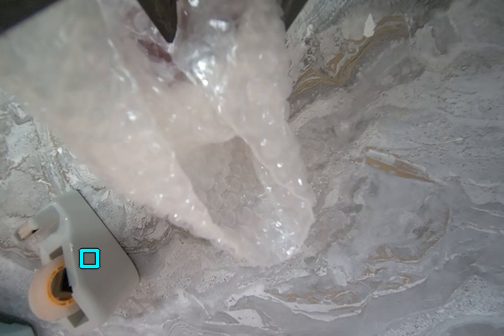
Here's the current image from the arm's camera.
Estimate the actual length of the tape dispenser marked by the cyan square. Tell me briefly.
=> Around 10.7 cm long.
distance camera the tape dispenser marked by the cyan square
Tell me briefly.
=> Approximately 19.2 cm.
